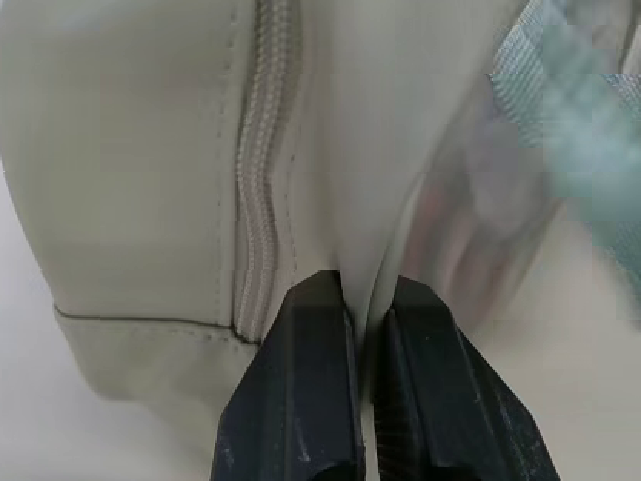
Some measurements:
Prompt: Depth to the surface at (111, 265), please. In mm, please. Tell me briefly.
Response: The surface at (111, 265) sits about 113 millimetres away.

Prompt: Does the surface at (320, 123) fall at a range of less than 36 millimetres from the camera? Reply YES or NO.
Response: NO

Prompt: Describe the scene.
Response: A close-up shows two black gripper jaws holding a fold of a pale grey-beige item that looks like a bag or pouch. The item has a zipper and stitched seams on the left, and a teal strap is at the upper right. Parts of the image are blurry, and a plain white surface is visible at the left.

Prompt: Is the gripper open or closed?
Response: The gripper is nearly closed, with a fold of pale material pinched between its jaws.

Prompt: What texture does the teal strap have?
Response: A woven, ribbed texture

